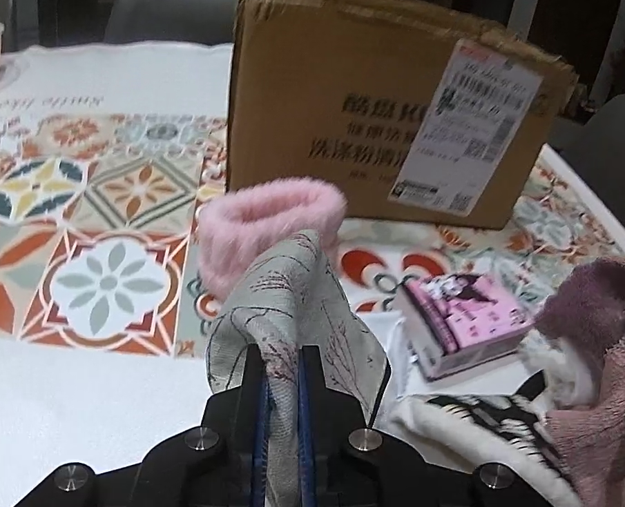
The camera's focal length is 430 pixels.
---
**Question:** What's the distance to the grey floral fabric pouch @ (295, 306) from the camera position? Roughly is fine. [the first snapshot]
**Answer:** Roughly 13 cm

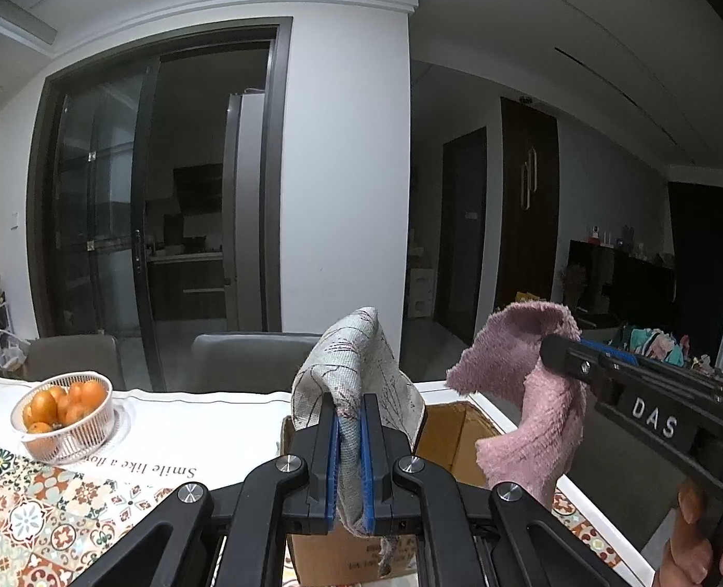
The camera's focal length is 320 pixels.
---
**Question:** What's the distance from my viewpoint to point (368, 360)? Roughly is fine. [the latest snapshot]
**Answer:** Roughly 14 cm

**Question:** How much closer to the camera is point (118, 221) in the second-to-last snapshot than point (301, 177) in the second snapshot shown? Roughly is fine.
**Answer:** 105 cm

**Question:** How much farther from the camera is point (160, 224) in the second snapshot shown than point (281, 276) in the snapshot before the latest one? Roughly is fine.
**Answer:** 296 cm

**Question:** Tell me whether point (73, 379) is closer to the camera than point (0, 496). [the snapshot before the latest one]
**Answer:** No

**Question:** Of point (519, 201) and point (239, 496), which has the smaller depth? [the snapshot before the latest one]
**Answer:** Point (239, 496)

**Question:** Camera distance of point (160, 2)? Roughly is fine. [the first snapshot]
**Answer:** Roughly 60 cm

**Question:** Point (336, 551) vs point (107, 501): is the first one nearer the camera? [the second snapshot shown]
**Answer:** Yes

